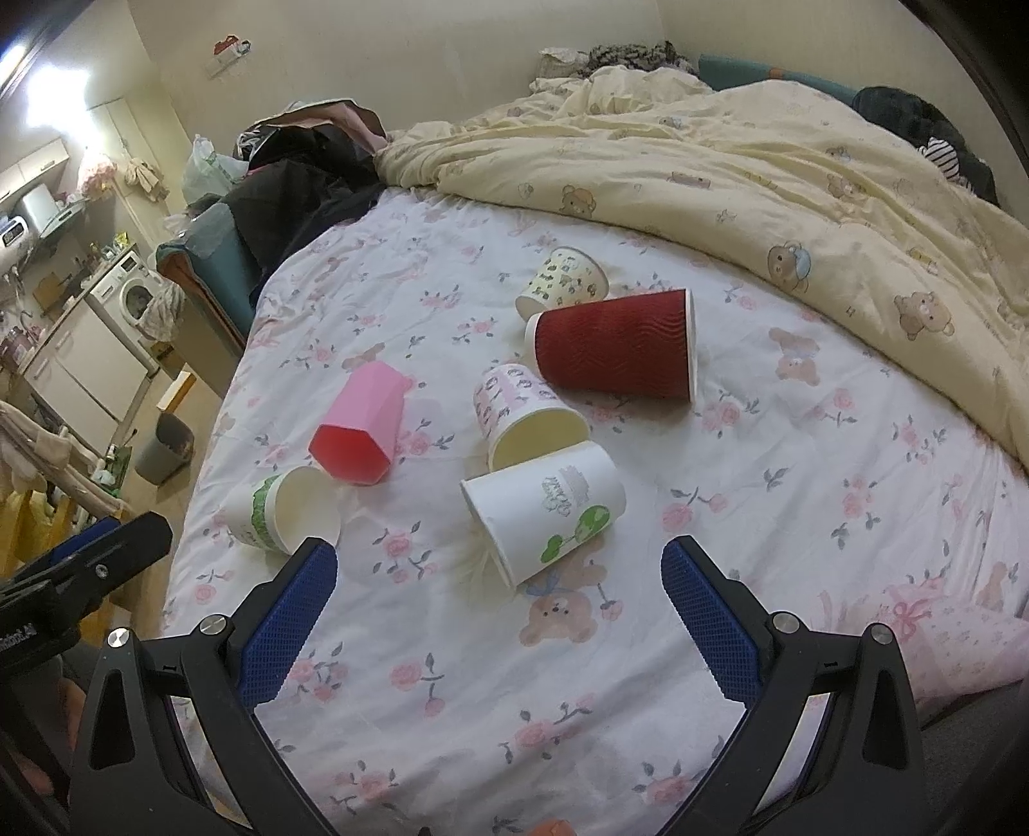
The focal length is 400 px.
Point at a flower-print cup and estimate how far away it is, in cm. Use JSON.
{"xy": [537, 509], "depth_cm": 20.1}
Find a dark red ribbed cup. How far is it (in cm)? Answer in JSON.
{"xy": [634, 343], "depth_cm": 25.4}
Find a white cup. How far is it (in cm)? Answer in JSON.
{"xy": [283, 509], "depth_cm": 24.8}
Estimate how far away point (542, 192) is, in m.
0.488
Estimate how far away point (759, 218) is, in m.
0.300
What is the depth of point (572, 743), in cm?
15.5
